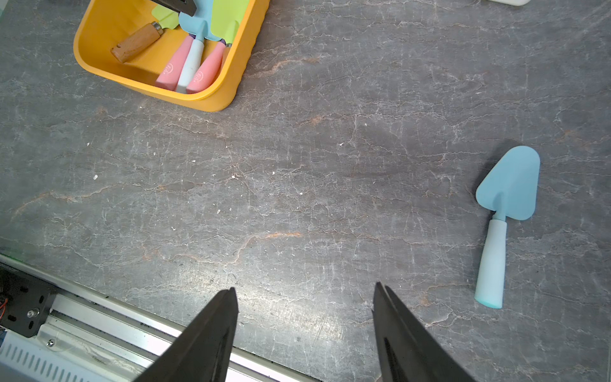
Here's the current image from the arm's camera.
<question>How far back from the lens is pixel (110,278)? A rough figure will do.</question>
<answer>33 centimeters</answer>
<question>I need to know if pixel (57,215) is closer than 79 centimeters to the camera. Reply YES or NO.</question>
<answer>YES</answer>
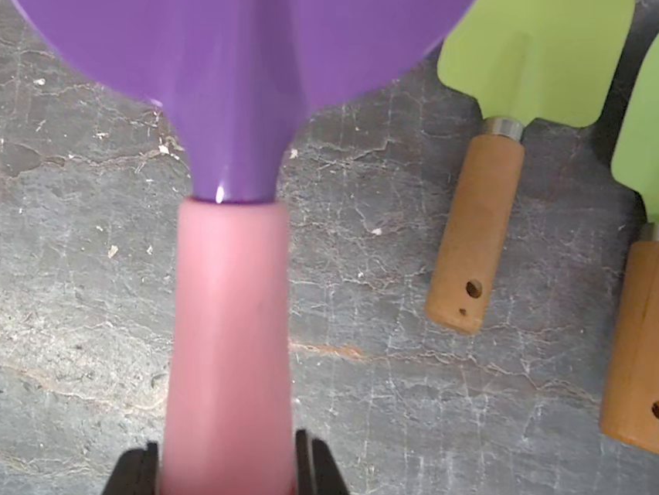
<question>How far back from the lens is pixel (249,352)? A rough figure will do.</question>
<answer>8 centimeters</answer>
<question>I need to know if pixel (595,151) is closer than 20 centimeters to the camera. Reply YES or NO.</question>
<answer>NO</answer>
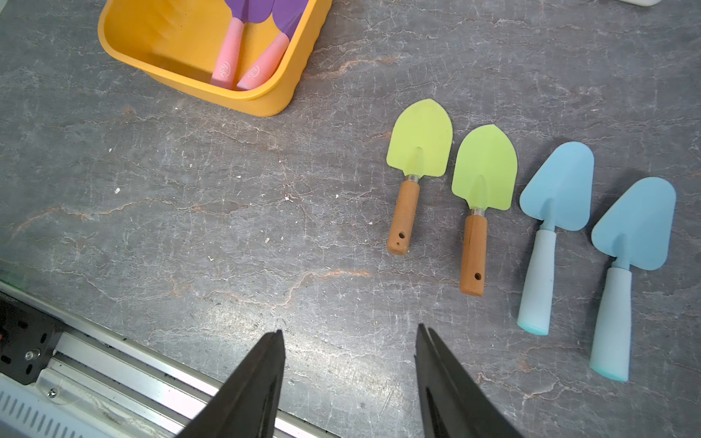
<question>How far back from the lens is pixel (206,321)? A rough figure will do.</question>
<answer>30 centimeters</answer>
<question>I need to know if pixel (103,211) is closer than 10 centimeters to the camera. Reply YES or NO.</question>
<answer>NO</answer>
